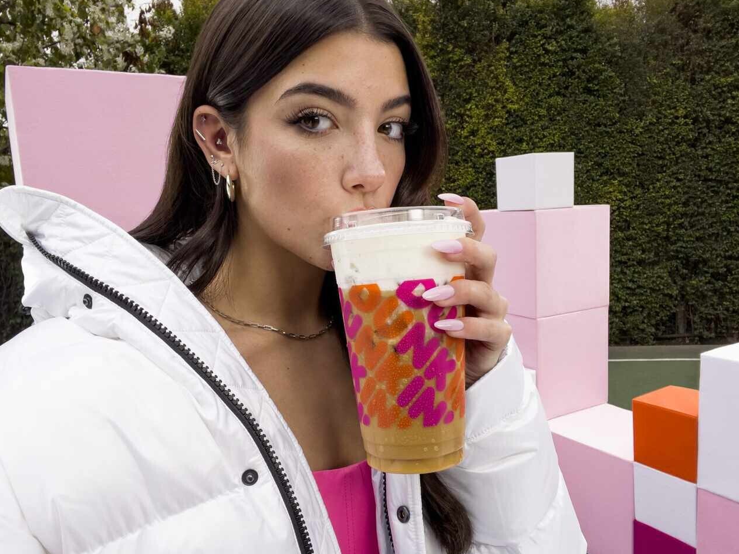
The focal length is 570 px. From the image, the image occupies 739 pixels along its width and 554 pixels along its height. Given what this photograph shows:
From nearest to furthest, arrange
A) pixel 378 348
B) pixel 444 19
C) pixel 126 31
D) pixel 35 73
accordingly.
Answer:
1. pixel 378 348
2. pixel 35 73
3. pixel 126 31
4. pixel 444 19

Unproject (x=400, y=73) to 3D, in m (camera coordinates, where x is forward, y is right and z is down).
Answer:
(1.01, 0.05, -0.35)

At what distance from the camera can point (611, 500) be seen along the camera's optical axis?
268 cm

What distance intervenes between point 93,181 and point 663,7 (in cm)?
659

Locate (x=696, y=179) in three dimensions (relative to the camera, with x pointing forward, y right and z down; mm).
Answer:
(6516, 3683, -1099)

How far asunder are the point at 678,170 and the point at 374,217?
6888mm

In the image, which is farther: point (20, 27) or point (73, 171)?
point (20, 27)

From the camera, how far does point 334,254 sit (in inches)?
29.6

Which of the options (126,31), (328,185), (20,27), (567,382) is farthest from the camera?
(126,31)

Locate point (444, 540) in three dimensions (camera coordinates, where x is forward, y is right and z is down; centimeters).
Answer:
(95, 12, 44)

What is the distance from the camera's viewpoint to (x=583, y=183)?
6.70 m

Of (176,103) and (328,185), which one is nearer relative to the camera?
(328,185)

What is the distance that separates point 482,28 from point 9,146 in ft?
16.6

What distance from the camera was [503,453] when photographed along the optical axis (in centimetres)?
92

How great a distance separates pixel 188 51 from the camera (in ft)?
21.4

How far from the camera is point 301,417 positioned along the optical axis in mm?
1049

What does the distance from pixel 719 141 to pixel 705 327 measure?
7.00 ft

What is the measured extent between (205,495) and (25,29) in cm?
524

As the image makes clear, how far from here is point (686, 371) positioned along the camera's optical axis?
5847mm

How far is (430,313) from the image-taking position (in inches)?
27.5

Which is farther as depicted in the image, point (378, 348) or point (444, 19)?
point (444, 19)

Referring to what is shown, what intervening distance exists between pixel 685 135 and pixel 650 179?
58 centimetres

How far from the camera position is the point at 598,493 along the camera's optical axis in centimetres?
275
